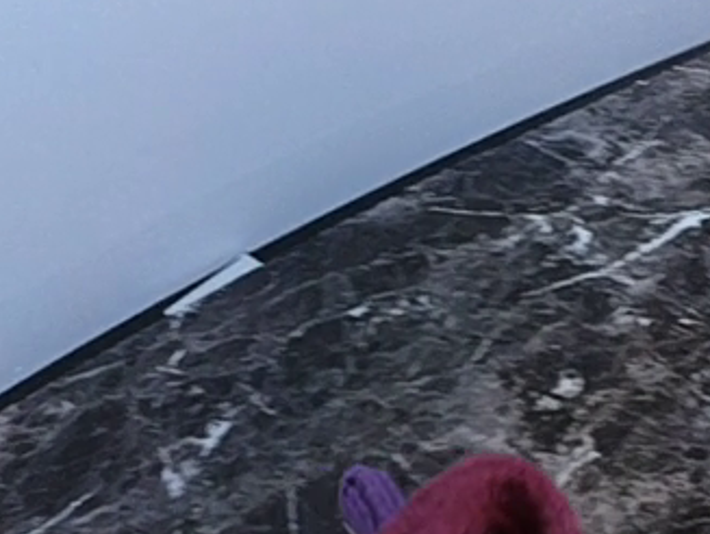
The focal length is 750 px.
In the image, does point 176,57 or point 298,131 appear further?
point 298,131

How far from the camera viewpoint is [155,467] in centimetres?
31.3

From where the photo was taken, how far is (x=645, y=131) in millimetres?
474

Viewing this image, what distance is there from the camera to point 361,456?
0.997ft

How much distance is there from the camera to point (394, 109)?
1.501 feet

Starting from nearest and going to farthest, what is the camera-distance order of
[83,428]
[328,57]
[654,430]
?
[654,430], [83,428], [328,57]

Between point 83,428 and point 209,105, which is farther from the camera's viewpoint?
point 209,105

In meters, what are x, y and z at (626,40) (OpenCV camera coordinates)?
(0.212, -0.186, 0.554)

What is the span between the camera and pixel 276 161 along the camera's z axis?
0.43 meters

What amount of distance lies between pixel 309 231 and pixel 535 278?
5.83 inches

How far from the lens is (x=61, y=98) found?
0.33 meters

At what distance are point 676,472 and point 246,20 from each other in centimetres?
29.8

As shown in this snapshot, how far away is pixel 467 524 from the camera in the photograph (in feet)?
0.22

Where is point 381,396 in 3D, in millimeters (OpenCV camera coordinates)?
(11, 57, 327)

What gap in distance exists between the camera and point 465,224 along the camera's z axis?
41.3cm

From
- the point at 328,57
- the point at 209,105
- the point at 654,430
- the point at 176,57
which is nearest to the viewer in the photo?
the point at 654,430

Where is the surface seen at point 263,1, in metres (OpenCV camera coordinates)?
(-0.050, -0.138, 0.371)

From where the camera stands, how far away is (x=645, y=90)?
0.52 meters

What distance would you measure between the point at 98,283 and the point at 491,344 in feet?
0.69

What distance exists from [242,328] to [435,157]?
7.75 inches

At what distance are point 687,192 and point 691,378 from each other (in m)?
0.15

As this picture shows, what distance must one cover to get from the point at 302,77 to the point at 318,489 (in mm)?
227
